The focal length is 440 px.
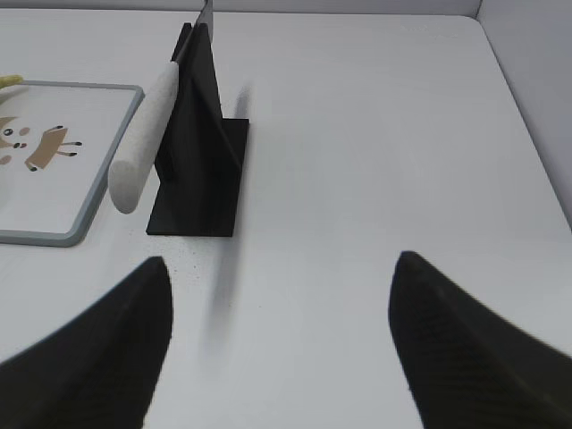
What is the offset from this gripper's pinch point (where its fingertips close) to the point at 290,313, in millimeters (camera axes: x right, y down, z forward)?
(4, 67, 233)

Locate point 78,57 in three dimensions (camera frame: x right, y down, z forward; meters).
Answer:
(-0.269, -0.180, 0.568)

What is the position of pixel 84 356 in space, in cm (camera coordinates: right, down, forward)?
(-3.4, 2.6, 7.4)

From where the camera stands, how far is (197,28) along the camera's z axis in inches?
15.26

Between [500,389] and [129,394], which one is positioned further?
[129,394]

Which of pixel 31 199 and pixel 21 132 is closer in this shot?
pixel 31 199

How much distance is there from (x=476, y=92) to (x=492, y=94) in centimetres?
1.8

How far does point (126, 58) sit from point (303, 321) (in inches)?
16.37

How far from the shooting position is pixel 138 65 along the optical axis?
0.558 metres

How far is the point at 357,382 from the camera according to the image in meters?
0.321

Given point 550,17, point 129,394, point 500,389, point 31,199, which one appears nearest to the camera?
point 500,389

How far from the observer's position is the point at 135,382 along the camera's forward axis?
3.73 inches

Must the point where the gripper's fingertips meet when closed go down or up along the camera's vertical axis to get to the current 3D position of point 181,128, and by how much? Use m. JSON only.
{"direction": "up", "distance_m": 0.078}

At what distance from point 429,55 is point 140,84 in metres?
0.367

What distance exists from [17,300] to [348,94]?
39.5cm

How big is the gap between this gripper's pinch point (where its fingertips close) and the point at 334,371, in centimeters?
23.2

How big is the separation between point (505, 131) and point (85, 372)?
1.649 ft

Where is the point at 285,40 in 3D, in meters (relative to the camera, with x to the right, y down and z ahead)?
(-0.003, -0.213, 0.596)

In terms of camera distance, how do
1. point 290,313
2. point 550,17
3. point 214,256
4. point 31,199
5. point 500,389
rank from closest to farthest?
point 500,389 < point 290,313 < point 214,256 < point 31,199 < point 550,17

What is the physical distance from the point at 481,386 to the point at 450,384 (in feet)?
0.046

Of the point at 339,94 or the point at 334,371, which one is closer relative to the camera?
the point at 334,371

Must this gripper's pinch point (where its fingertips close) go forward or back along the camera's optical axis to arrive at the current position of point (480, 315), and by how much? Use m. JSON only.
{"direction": "back", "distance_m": 0.035}

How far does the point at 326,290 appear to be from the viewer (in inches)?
14.42

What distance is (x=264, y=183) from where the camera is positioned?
0.440 m

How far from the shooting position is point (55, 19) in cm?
62.5

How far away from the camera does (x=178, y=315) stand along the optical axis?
353 mm

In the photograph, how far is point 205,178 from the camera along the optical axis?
0.408 meters
